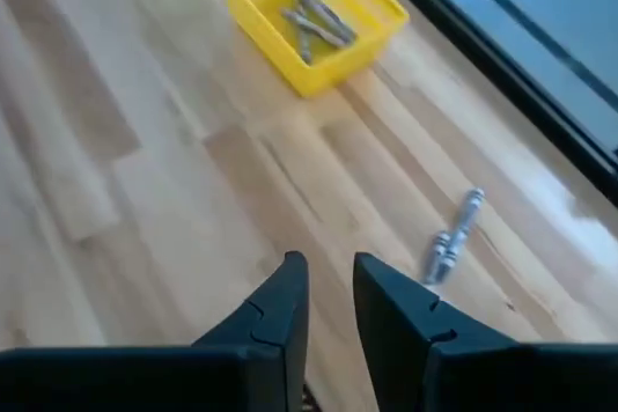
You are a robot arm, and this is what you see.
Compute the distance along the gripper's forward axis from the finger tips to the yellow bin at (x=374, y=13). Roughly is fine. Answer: 11 inches
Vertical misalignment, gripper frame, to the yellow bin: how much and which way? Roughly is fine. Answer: 4 inches up
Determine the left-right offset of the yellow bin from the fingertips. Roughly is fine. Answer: 2 inches to the right
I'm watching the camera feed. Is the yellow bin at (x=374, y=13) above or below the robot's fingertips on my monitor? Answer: above
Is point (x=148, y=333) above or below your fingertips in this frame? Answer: below
